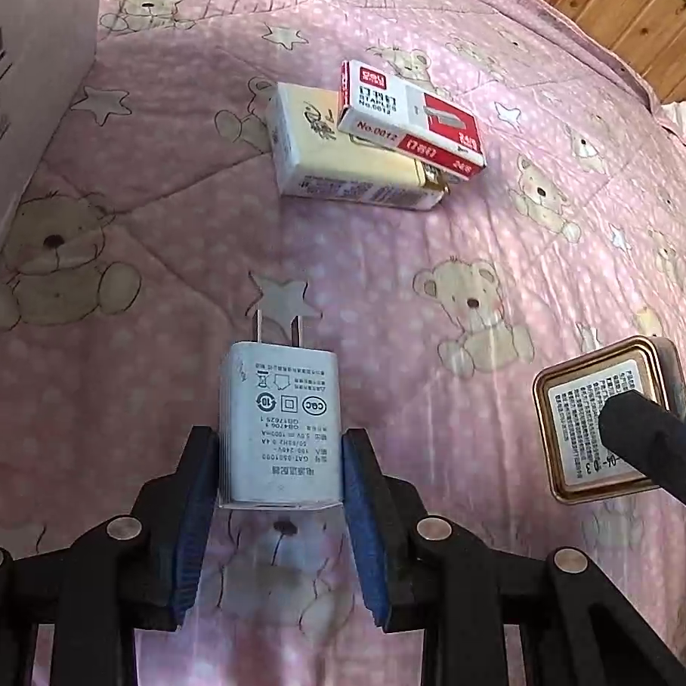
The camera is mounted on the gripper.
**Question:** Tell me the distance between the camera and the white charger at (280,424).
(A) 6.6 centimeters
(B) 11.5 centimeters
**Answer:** B

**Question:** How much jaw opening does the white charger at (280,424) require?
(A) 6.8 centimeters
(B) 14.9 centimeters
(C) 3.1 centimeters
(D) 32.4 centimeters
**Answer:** C

